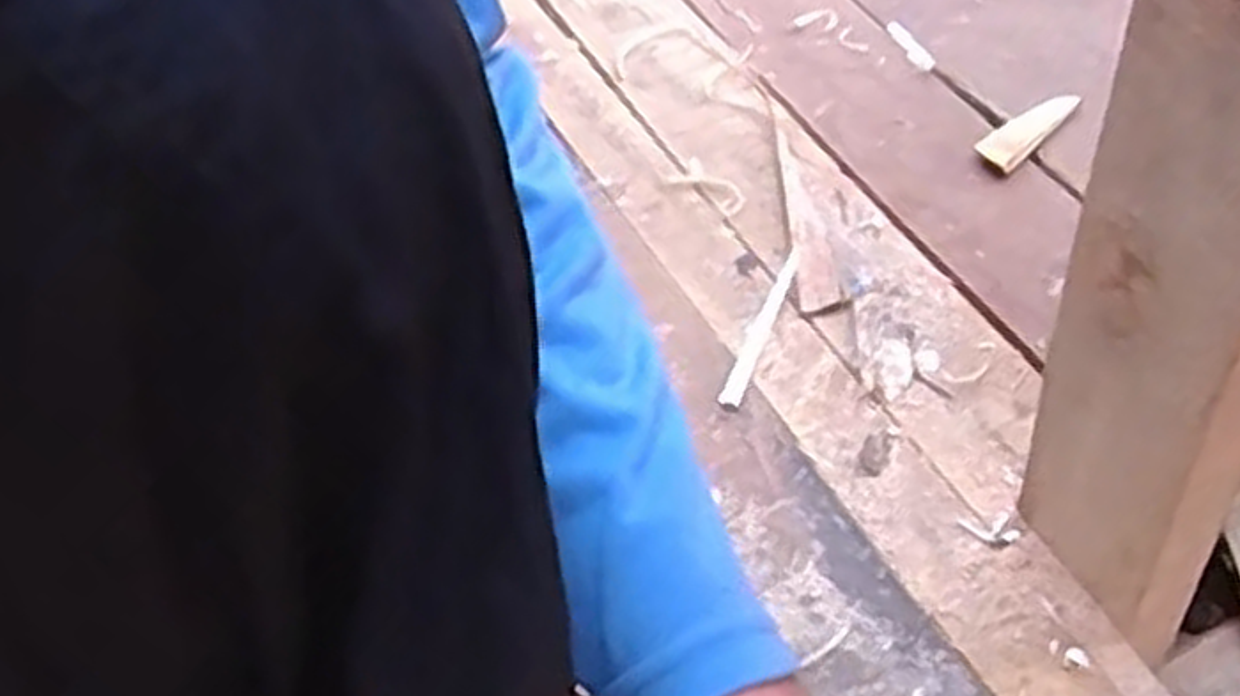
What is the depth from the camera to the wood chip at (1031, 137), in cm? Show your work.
Opposite edges: (992, 173), (1075, 94)
Actual size parallel to the image plane ≈ 7.6 cm
Size in the image = sqrt((1075 - 992)^2 + (173 - 94)^2) = 115 px
Focal length ≈ 1330 px
Distance = focal length * actual size / size in the image = 1330 * 7.6 / 115 = 87.9 cm
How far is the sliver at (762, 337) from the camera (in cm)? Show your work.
Opposite edges: (795, 248), (725, 407)
Actual size parallel to the image plane ≈ 10.1 cm
Size in the image = sqrt((795 - 725)^2 + (407 - 248)^2) = 174 px
Distance = focal length * actual size / size in the image = 1330 * 10.1 / 174 = 77.2 cm
